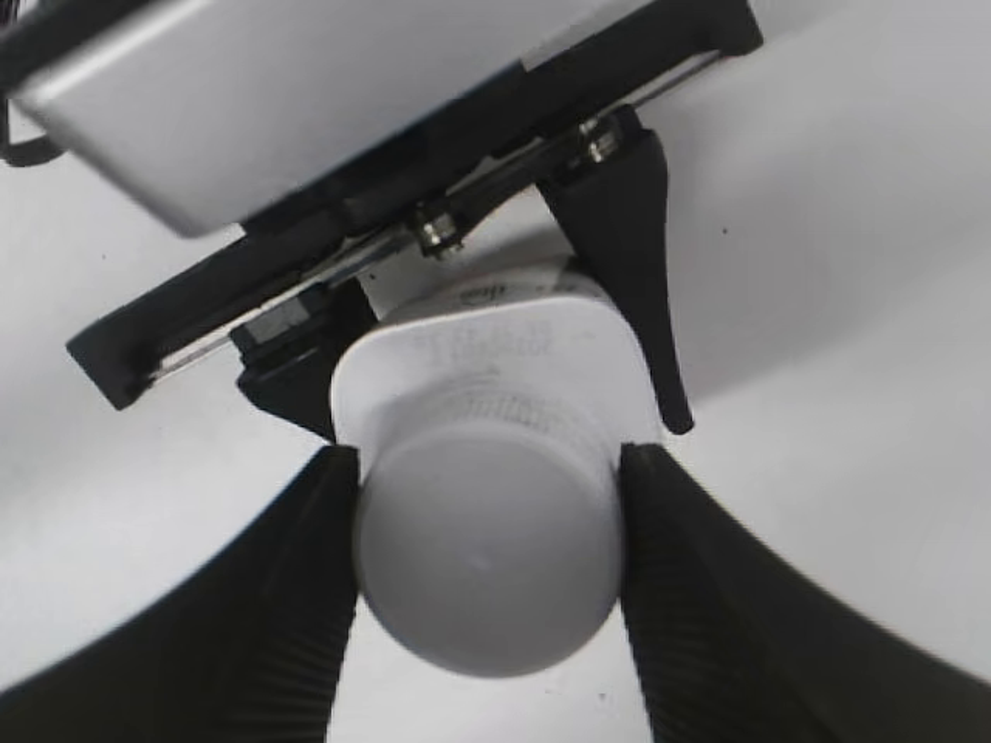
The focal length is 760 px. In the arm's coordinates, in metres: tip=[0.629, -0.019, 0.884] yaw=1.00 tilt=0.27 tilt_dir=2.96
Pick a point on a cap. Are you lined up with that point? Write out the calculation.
Cap: pixel (488, 554)
Where the gripper would land: (491, 502)
Error right in the image ~ 0.002 m
Error up in the image ~ 0.001 m
Image right, in the arm's axes = (cos(yaw), sin(yaw)) = (cos(1.00), sin(1.00)) = (0.540, 0.841)
Image up, in the arm's axes = (-sin(yaw), cos(yaw)) = (-0.841, 0.540)
Move = error right * image right + error up * image up = 0.002 * (0.540, 0.841) + 0.001 * (-0.841, 0.540) = (0.000, 0.002) m
Goal = tip + move = (0.629, -0.019) + (0.000, 0.002) = (0.629, -0.017) m
Length of the move = sqrt(0.000**2 + 0.002**2) = 0.002 m
Lined up (within 0.02 m)? 0.002 < 0.02, so yes
